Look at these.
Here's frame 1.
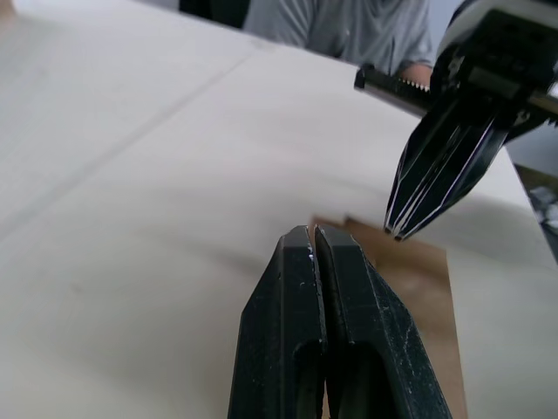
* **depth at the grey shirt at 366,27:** 84.5 cm
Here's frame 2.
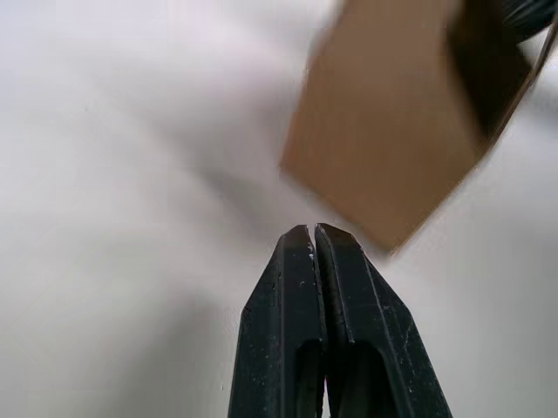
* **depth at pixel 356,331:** 5.7 cm
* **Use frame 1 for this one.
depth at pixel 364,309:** 6.1 cm
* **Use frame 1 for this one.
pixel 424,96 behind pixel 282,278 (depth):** 10.5 cm
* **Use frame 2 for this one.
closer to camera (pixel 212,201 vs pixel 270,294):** pixel 270,294
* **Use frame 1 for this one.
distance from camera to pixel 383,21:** 85.0 cm
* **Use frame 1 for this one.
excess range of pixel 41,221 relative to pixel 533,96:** 5.5 cm
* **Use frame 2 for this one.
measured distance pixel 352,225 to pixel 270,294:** 7.4 cm
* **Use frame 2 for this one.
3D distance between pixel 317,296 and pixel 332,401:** 2.0 cm
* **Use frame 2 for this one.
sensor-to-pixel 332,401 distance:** 6.4 cm
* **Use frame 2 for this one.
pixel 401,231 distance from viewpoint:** 12.5 cm
